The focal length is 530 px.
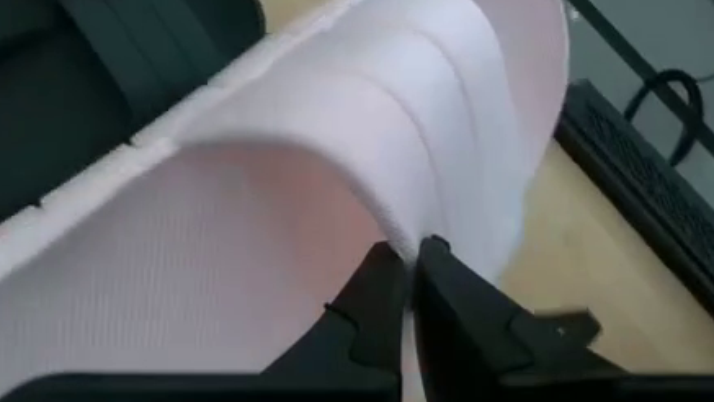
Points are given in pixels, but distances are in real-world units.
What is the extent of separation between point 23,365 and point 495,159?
0.13 meters

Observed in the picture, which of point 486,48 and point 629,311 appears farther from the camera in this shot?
point 629,311

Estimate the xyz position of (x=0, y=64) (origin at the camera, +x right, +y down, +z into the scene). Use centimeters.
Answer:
(-22.0, -8.4, 31.6)

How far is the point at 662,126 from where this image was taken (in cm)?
150.2

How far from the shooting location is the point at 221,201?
0.14 meters

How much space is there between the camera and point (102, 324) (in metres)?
0.14

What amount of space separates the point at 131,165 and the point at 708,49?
2.13m

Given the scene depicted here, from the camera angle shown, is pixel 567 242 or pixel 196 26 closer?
pixel 196 26

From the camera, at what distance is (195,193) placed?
136 mm

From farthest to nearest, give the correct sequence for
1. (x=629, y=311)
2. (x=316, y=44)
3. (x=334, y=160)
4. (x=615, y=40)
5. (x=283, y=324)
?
(x=615, y=40) > (x=629, y=311) > (x=283, y=324) > (x=316, y=44) > (x=334, y=160)

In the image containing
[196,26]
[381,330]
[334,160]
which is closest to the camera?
[381,330]

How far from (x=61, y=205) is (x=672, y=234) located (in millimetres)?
469

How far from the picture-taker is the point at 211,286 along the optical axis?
145 millimetres

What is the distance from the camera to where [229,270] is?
0.14 metres

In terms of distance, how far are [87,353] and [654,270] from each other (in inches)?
17.56

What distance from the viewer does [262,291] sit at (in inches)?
5.80

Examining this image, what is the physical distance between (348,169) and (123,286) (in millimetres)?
75

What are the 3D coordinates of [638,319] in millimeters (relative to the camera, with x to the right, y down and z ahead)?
(227, 95, 430)

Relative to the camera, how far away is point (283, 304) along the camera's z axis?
0.15m

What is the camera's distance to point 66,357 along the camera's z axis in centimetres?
13.6

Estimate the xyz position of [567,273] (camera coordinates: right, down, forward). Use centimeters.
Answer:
(17.0, 5.8, 42.8)

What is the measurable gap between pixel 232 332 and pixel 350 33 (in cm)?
8.7
